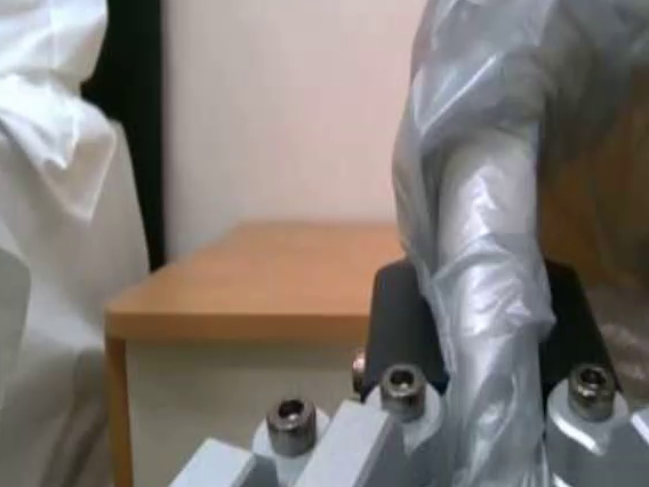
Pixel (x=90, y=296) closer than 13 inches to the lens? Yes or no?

no

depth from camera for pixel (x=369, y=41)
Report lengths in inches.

24.9

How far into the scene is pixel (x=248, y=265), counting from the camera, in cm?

45.4

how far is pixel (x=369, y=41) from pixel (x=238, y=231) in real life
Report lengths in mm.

217

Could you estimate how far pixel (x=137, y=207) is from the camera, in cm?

61.1

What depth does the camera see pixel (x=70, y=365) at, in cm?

42.2

